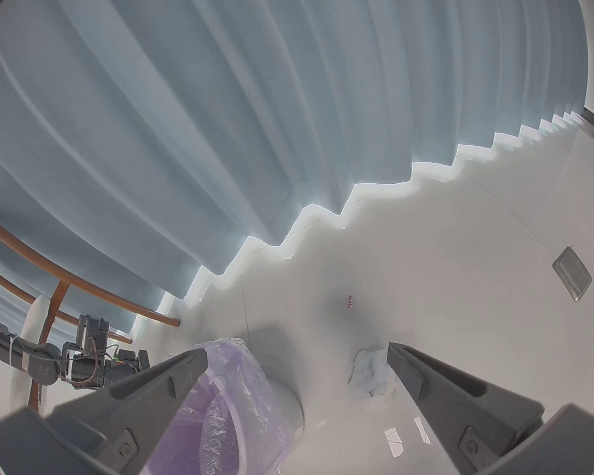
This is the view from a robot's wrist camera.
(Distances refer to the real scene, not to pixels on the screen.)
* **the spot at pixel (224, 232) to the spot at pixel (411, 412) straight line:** 24.4 in.
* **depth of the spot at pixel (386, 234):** 19.3 in.
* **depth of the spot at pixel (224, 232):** 22.1 in.
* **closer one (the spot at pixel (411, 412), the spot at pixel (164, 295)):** The spot at pixel (411, 412).
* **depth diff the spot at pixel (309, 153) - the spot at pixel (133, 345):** -5.3 in.
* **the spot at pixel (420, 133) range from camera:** 18.2 in.
